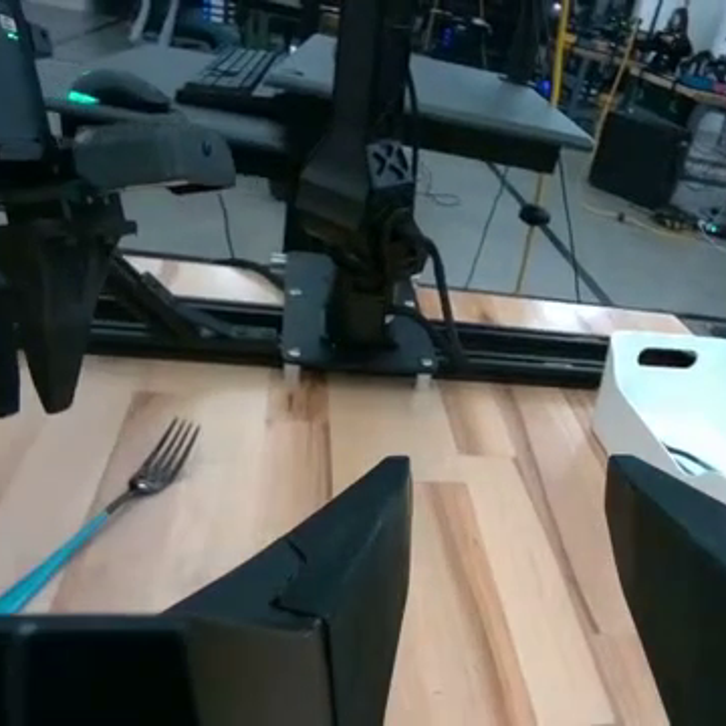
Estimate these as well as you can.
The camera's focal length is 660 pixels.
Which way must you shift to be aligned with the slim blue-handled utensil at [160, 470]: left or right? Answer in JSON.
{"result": "left"}
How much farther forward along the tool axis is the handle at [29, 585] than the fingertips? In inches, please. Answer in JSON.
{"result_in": 6.5}
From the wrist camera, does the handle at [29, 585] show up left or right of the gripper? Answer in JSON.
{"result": "left"}
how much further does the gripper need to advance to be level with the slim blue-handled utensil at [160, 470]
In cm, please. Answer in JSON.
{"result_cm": 25.7}
